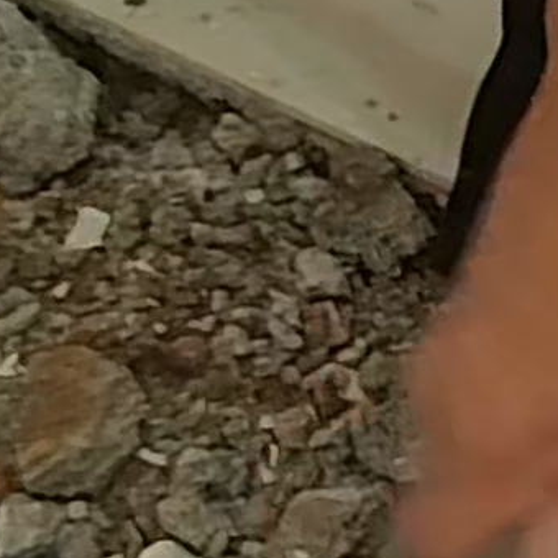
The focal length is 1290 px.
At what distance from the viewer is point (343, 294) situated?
554 mm

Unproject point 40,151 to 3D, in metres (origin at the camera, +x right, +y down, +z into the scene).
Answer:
(-0.104, -0.055, 0.559)

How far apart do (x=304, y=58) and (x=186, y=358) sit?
0.15 meters

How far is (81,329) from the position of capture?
20.65 inches

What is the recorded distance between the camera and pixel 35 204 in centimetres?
55.9

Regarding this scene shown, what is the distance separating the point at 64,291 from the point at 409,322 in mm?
148

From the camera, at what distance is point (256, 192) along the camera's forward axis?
0.57 m

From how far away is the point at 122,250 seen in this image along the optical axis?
1.806ft

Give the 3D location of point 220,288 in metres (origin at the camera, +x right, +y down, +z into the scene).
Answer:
(-0.025, 0.004, 0.542)

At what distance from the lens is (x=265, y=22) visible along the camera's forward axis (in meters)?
0.59

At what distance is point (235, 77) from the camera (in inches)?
22.60

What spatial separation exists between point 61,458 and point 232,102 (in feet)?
0.65

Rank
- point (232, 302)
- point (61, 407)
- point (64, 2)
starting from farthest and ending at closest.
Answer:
point (64, 2) > point (232, 302) > point (61, 407)

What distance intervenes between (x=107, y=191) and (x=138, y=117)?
65 millimetres

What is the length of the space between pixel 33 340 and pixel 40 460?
6.8 cm

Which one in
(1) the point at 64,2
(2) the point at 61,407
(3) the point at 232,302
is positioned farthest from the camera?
(1) the point at 64,2

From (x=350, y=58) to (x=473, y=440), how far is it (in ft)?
1.04

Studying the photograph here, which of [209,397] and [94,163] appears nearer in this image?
[209,397]

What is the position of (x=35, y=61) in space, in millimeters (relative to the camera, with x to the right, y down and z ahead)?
(-109, -97, 573)

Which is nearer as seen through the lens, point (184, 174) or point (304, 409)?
point (304, 409)

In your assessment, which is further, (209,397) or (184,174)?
(184,174)

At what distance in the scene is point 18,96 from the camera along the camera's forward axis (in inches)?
22.17

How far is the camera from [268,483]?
505 millimetres
